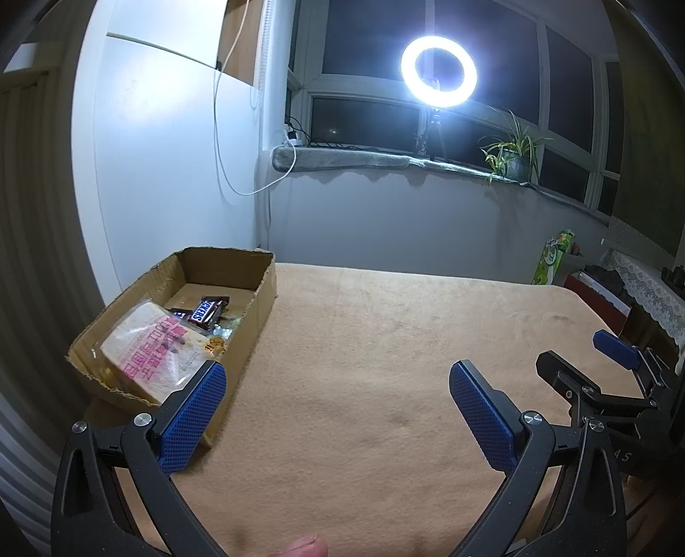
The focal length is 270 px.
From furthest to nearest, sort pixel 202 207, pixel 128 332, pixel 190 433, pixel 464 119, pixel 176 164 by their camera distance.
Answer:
pixel 464 119 → pixel 202 207 → pixel 176 164 → pixel 128 332 → pixel 190 433

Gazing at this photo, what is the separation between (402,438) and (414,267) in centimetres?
76.3

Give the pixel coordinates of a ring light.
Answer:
[439,67]

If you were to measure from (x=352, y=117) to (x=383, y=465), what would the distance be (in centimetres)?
161.6

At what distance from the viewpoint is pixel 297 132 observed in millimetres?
1029

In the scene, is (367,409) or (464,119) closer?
(367,409)

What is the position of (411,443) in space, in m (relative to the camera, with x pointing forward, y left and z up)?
(0.192, -0.061, -0.141)

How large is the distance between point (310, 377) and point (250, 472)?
117mm

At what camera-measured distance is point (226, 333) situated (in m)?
0.274

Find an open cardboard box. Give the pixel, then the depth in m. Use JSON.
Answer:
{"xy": [260, 295], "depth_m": 0.284}

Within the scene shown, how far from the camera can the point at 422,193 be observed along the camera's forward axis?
31.49 inches

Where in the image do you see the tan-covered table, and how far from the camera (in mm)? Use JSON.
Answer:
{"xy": [386, 343], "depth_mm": 308}

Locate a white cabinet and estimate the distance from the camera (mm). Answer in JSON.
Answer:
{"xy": [171, 149], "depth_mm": 319}

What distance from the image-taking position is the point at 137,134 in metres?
0.230

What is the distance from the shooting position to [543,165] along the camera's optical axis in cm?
136.4

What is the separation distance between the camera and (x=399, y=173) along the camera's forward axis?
2.546 ft

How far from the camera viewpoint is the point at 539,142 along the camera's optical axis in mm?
1258

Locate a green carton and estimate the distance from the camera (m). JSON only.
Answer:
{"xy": [554, 256], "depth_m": 0.812}

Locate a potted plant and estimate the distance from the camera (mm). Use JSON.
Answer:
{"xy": [510, 157], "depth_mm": 687}

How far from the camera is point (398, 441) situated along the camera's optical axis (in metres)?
0.194

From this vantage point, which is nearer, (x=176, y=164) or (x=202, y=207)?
(x=176, y=164)

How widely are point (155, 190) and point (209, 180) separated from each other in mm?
185

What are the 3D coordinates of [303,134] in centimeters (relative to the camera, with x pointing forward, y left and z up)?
(113.7, 18.4, 69.1)
